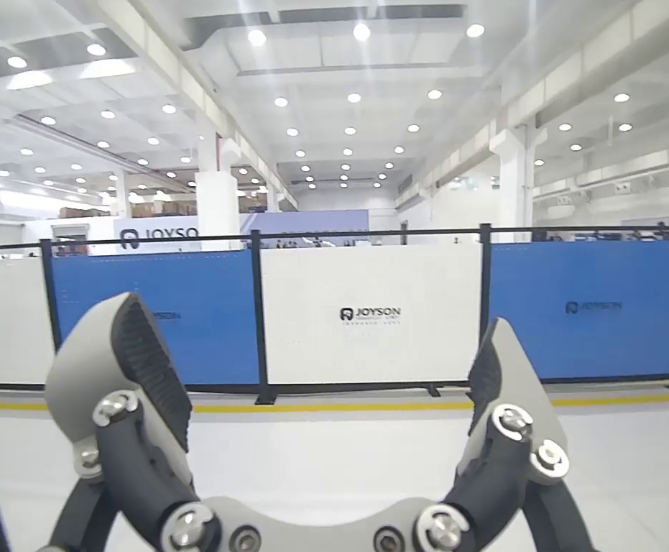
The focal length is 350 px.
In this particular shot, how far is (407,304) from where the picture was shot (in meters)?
2.30

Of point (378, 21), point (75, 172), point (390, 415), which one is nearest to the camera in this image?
point (390, 415)

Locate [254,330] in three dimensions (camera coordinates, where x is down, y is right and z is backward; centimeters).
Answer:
(36.3, -53.0, -226.2)

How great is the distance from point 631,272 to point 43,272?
3.92m

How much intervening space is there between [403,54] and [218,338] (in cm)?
640.1

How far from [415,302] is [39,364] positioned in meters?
2.69

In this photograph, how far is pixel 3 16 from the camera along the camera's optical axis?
3.96 metres

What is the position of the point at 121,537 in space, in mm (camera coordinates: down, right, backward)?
(1003, -822, -1161)

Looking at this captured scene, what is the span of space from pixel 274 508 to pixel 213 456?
1.729ft

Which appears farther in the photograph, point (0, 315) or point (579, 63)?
point (579, 63)

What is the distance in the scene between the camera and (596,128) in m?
7.22

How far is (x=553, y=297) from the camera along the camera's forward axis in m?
2.27

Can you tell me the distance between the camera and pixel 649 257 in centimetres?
222.0

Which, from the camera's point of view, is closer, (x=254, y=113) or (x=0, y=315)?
(x=0, y=315)

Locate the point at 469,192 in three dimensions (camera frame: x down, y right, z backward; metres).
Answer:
(-1.892, 3.088, -8.153)

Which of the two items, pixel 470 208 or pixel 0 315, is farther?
pixel 470 208

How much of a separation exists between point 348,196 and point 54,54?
5.90m

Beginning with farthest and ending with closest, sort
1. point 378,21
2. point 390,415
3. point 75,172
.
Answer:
point 75,172 > point 378,21 > point 390,415

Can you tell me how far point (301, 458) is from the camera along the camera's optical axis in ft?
5.53

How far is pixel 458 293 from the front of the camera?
7.502ft

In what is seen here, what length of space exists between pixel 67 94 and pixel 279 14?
3.92m

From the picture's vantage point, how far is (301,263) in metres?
2.27

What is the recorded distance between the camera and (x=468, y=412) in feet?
7.04
